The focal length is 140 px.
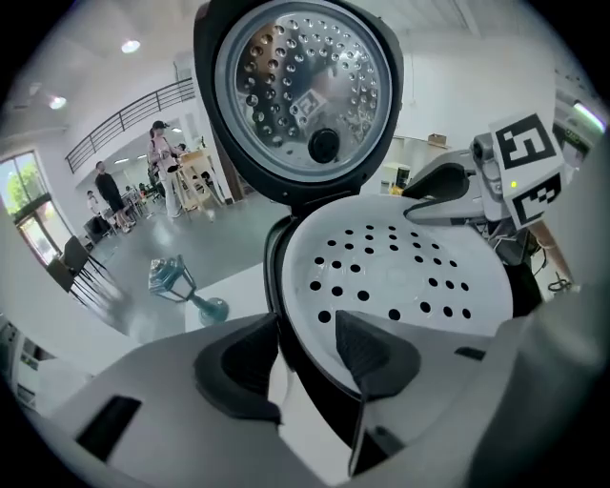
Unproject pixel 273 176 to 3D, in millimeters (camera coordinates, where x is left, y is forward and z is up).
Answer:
(36, 156, 77)

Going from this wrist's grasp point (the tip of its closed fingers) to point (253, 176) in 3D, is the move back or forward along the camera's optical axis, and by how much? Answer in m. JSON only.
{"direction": "forward", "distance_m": 0.032}

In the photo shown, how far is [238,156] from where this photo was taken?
123 mm

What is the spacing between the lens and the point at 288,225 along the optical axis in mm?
196

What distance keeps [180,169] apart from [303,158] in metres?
2.08

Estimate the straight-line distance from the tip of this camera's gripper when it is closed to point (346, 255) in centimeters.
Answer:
6.4

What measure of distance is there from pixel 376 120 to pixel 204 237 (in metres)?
1.82

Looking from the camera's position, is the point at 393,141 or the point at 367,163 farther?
the point at 393,141

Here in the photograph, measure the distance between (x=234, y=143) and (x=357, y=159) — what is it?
0.579 ft

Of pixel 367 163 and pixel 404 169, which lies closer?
pixel 367 163

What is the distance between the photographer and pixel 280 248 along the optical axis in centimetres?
16.7

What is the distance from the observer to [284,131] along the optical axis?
0.14 meters

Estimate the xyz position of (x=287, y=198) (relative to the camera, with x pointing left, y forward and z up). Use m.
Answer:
(0.022, 0.182, 0.057)

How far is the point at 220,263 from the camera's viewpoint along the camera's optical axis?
119.0cm

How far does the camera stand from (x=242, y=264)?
116.7 centimetres

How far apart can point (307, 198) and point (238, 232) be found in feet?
4.80

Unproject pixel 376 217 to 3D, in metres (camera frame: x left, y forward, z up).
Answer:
(-0.089, 0.164, 0.031)

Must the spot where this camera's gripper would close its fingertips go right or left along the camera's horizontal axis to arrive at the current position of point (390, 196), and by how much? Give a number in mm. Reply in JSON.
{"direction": "right", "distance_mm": 98}

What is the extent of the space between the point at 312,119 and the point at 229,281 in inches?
15.65

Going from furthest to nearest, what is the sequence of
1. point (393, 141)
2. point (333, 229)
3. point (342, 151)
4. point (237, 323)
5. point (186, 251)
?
point (393, 141)
point (186, 251)
point (342, 151)
point (333, 229)
point (237, 323)

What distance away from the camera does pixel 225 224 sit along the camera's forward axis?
63.08 inches

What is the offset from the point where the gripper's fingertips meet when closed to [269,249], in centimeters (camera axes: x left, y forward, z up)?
(5.0, 6.0, 4.6)

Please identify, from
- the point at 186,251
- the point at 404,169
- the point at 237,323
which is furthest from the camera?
the point at 186,251

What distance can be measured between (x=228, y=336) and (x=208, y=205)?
2.55 meters

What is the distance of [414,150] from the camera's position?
157.4 centimetres

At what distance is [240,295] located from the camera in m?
0.33

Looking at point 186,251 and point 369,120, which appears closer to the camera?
point 369,120
